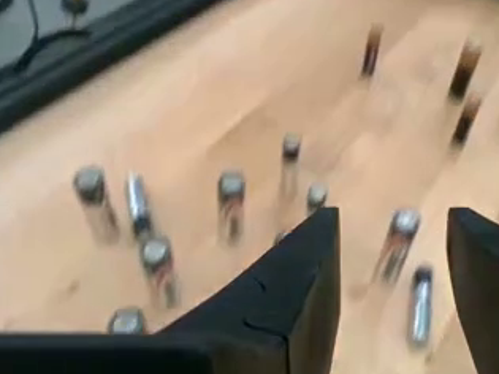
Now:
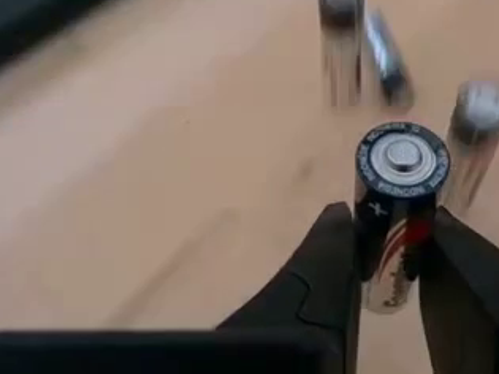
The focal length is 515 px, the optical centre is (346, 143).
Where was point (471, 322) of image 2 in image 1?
on the gripper
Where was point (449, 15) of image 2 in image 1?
[192, 172]
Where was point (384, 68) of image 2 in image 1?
[135, 214]
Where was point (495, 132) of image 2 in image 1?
[161, 266]
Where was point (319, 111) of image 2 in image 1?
[88, 247]
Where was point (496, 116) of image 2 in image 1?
[159, 258]
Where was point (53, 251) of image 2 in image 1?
out of view
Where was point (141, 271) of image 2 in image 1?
out of view
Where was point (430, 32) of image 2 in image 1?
[176, 186]
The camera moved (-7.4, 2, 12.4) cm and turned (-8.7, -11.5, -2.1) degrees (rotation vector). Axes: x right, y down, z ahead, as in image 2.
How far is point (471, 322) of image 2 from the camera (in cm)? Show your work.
In image 1: it moves with the camera, so can't triangulate
Estimated depth ~ 7.0 cm
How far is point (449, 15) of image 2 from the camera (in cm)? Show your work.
In image 1: (192, 172)
Lens distortion: small
Corrected for the turn = (192, 172) rotated by (8.7, 11.5, 2.1) degrees = (300, 90)
Parallax in x = 300 - 449 = -149 px
Pixels from centre = 300 - 346 = -46 px
Depth = (focal length * move right - pixels from centre * move ahead) / parallax = (515 * (-7.4) - (-46) * 12.4) / (-149) = (-3811 - (-570.4)) / (-149) = -3240.6 / (-149) = 21.7 cm
